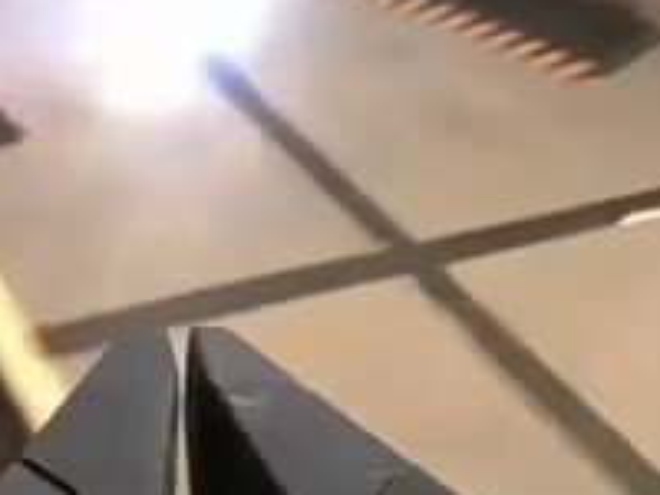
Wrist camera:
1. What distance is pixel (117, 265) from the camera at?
1778 mm
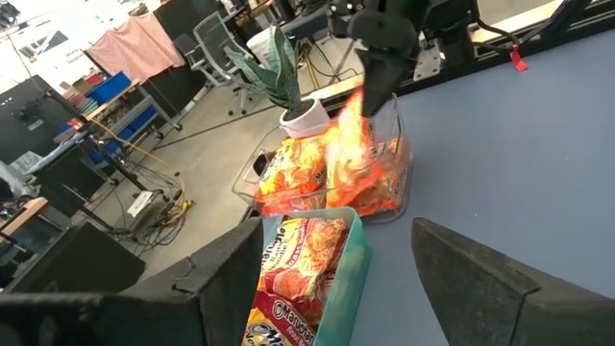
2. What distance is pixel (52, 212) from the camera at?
2449 mm
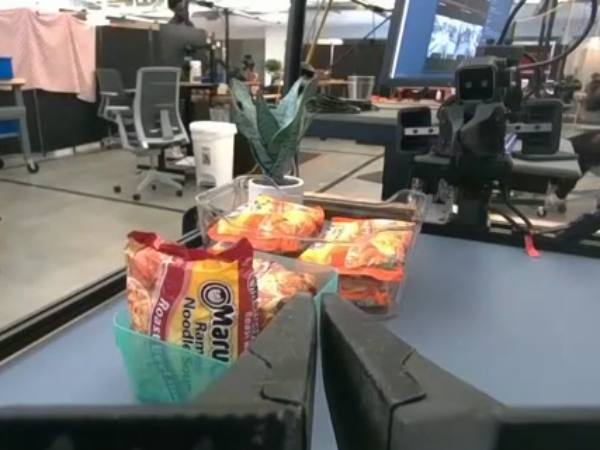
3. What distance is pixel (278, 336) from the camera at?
80 mm
